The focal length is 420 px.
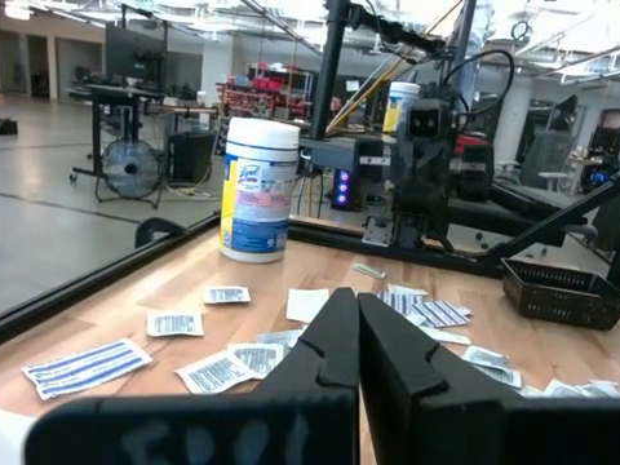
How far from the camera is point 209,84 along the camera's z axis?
151.05 inches

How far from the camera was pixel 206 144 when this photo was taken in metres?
3.542

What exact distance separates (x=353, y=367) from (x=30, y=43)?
5337mm

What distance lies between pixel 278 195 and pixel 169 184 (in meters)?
3.036

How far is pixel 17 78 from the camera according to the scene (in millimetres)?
4370

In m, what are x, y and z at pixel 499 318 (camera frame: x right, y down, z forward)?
(0.203, 0.092, 0.441)

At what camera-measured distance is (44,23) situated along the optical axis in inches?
162.11

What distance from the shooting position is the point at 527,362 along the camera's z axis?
0.372m

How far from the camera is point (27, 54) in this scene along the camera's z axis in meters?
4.260

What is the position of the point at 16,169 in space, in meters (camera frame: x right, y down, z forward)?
(-2.151, -0.459, 3.110)

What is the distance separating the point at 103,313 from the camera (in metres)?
0.371

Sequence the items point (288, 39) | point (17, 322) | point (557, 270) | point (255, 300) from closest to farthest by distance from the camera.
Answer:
point (17, 322), point (255, 300), point (557, 270), point (288, 39)

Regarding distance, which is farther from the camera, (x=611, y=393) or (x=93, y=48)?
(x=93, y=48)

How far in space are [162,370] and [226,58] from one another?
3.852 m

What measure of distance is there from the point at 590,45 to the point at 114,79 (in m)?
3.670

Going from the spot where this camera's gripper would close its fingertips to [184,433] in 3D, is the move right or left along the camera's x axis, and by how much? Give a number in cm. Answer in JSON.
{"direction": "left", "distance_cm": 2.4}

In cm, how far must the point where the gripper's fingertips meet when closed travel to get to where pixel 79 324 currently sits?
32.4

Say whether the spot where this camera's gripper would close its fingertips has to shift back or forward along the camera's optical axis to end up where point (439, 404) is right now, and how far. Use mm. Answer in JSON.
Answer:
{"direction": "back", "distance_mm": 55}

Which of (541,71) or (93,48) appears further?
(93,48)

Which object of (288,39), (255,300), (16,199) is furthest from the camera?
(288,39)

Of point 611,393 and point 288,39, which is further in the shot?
point 288,39

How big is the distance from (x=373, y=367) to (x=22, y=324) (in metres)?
0.365

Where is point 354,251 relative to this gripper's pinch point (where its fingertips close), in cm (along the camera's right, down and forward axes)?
(4.6, 0.5, 44.6)

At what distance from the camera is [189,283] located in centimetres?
43.1

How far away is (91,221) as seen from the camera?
2.440 m

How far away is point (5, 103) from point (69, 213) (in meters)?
3.097

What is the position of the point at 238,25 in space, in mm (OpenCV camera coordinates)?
(-611, -1777, 3608)
